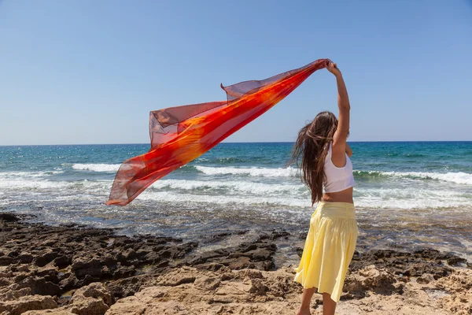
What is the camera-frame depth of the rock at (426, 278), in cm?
448.0
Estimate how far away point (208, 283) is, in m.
4.254
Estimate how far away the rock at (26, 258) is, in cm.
528.5
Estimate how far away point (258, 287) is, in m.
3.988
